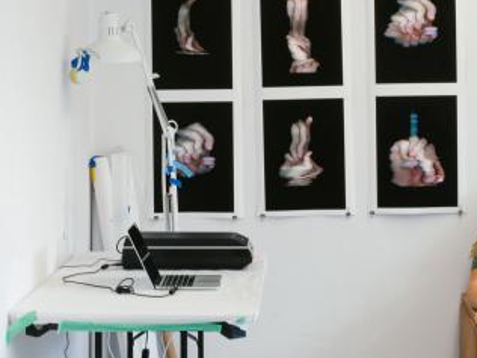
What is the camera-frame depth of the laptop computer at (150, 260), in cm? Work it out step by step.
Opposite edges: (128, 227), (195, 285)
Physical size across the line of sight ≈ 29.2 cm
Size in pixels = √((195 - 128)² + (285 - 227)²) = 89 px
Focal length ≈ 1060 px
Distance = focal length · physical size / size in pixels = 1060 · 29.2 / 89 = 347.8 cm
